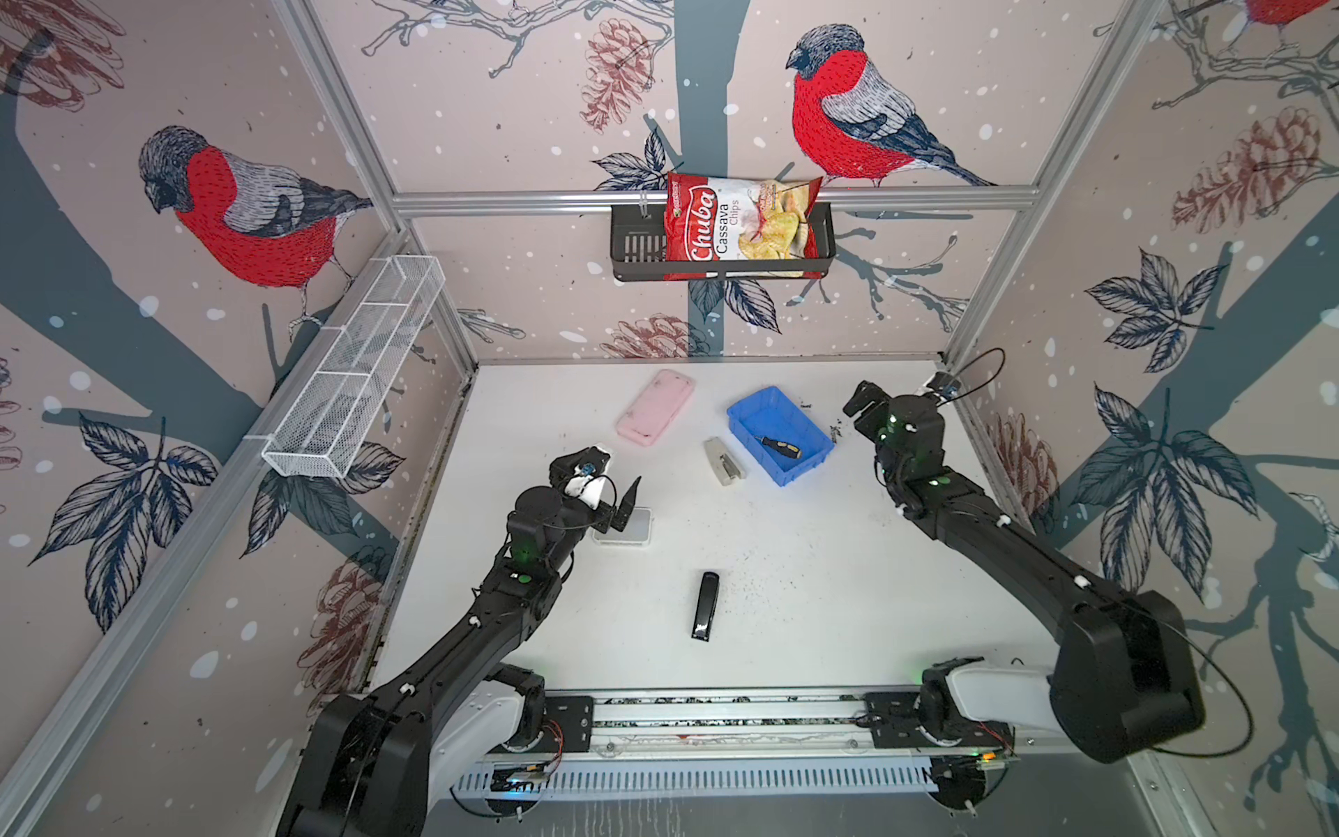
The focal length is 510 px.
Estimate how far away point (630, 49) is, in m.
0.794
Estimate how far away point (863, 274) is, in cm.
110.8
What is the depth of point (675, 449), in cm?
107.8
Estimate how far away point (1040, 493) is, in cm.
98.0
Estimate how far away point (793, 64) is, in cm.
81.4
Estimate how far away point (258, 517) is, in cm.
67.7
